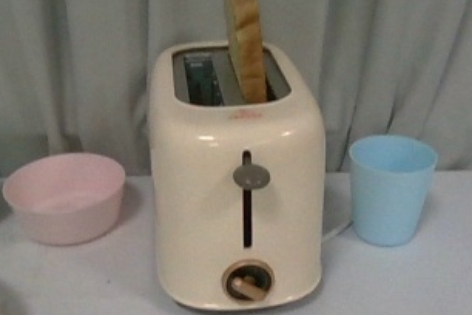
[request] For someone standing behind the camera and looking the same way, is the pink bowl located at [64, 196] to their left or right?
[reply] left
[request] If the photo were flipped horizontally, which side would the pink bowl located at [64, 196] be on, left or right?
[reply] right
